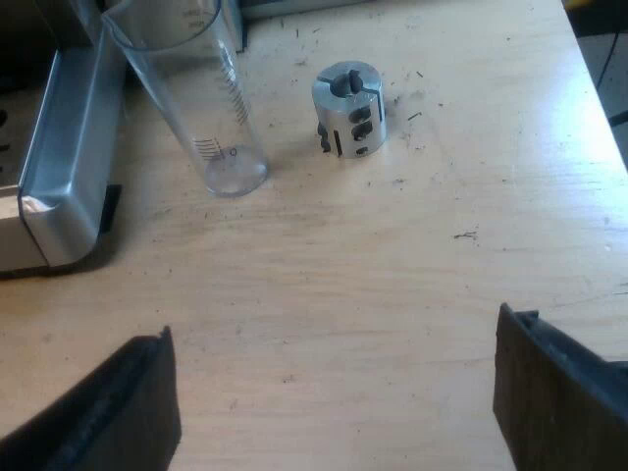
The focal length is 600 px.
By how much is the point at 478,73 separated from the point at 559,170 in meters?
0.091

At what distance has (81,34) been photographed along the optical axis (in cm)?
37.0

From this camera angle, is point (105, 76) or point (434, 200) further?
point (105, 76)

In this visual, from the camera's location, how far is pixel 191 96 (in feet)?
0.935

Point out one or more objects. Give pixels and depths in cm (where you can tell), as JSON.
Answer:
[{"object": "clear measuring glass", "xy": [200, 98]}, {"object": "slotted metal cylinder", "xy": [349, 109], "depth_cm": 33.0}]

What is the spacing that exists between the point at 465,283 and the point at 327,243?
78 millimetres

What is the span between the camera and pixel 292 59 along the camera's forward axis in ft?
1.384

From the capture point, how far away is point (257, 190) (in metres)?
0.362

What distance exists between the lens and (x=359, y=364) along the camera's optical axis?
11.44 inches

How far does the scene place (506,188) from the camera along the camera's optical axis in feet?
1.092

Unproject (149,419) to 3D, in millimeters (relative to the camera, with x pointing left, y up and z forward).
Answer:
(27, -27, 94)

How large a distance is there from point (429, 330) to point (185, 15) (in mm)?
197

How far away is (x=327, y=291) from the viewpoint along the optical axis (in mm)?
316

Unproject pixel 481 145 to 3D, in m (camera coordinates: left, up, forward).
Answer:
(-0.093, 0.059, 0.352)

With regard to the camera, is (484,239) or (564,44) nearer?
(484,239)

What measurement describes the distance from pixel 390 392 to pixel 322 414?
3.3 cm

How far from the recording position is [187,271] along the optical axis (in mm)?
338
